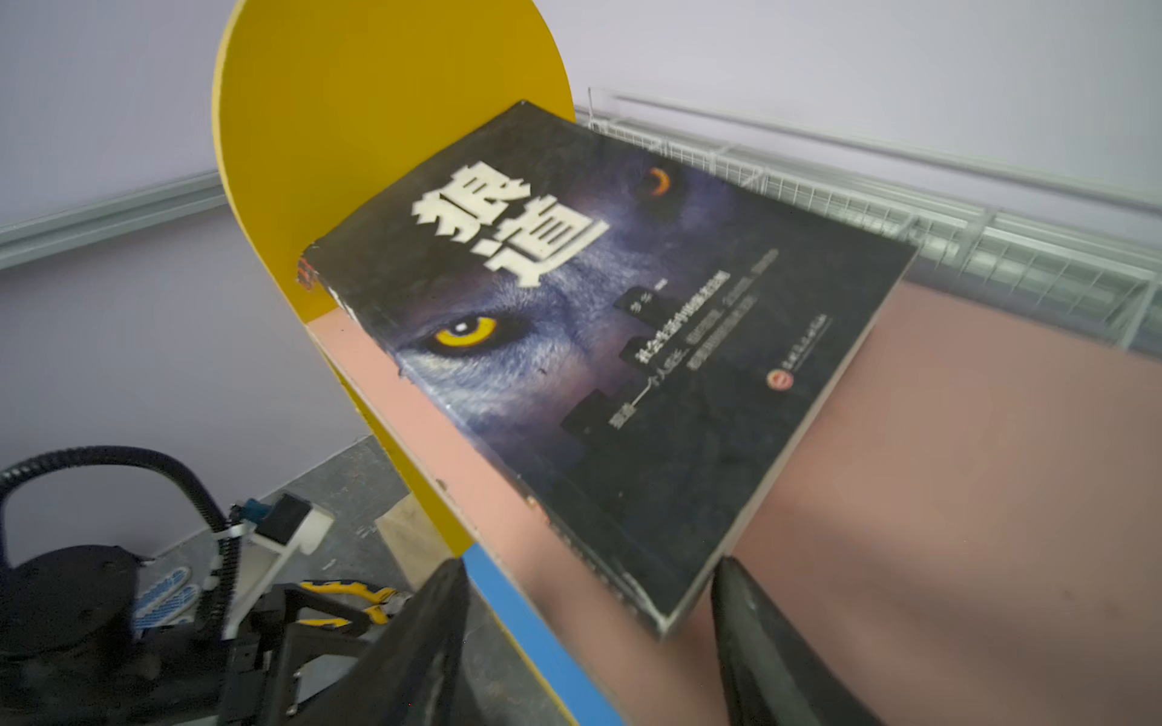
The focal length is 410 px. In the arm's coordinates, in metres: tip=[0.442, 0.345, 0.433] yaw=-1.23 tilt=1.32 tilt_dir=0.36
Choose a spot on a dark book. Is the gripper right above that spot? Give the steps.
Dark book: at (627, 316)
Going straight down, the gripper lands at: (581, 582)
Error right in the picture ≈ 0.016 m
Error up in the picture ≈ 0.070 m
Picture right, in the arm's axes = (cos(yaw), sin(yaw)) = (cos(-1.23), sin(-1.23)) = (0.334, -0.942)
Picture up, in the arm's axes = (-sin(yaw), cos(yaw)) = (0.942, 0.334)
Move = error right * picture right + error up * picture up = 0.016 * (0.334, -0.942) + 0.070 * (0.942, 0.334) = (0.071, 0.008) m
New position = tip + move = (0.442, 0.345) + (0.071, 0.008) = (0.513, 0.353) m
Length of the move = sqrt(0.071^2 + 0.008^2) = 0.071 m
Lined up (within 0.02 m)? 0.071 >= 0.02, so no
